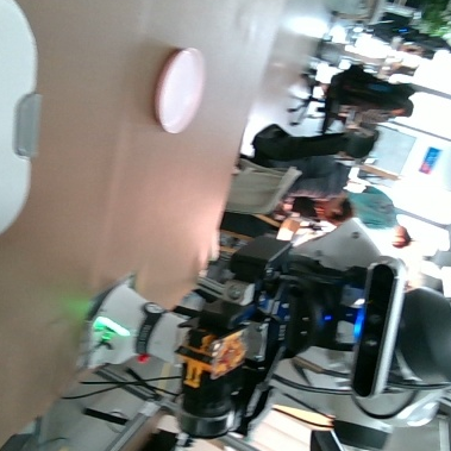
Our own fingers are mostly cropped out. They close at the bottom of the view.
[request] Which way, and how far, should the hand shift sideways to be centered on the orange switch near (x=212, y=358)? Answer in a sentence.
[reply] To line the gripper up with the orange switch near (x=212, y=358), it needs to move 0.013 m to the right.
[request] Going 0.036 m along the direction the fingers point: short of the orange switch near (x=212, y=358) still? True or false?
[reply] True.
